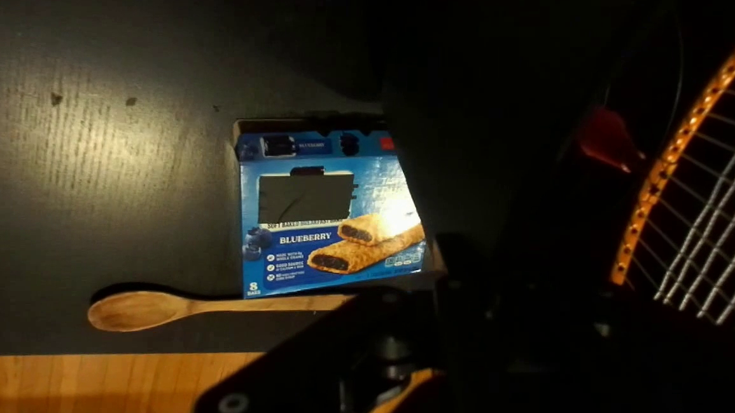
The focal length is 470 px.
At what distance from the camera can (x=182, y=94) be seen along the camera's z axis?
0.39m

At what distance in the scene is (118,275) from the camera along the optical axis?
44.0 cm

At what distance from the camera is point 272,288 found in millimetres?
460

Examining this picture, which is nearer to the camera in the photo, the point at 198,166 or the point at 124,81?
the point at 124,81

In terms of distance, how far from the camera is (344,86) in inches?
17.28

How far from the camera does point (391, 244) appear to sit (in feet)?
1.61

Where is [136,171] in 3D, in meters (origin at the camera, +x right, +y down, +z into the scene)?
(-0.198, -0.030, 0.406)

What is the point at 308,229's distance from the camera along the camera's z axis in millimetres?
445

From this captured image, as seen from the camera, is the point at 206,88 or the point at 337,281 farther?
the point at 337,281

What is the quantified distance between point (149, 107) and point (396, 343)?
0.35 m

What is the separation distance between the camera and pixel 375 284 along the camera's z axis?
53.2 centimetres

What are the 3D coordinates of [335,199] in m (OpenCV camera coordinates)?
(-0.031, -0.006, 0.442)

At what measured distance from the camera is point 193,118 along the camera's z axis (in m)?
0.40

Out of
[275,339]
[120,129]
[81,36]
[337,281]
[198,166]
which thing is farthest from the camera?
[275,339]

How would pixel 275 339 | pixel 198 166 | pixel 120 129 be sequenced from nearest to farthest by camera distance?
pixel 120 129 < pixel 198 166 < pixel 275 339

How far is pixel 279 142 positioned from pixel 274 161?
19 mm

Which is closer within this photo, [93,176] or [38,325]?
[93,176]

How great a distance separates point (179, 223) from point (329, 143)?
0.523 feet

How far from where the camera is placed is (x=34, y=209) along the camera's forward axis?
0.39 metres

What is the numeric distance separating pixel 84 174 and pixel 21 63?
0.302 feet

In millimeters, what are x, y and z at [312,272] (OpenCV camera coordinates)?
(-55, 67, 468)

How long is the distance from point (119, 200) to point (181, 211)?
0.05 m
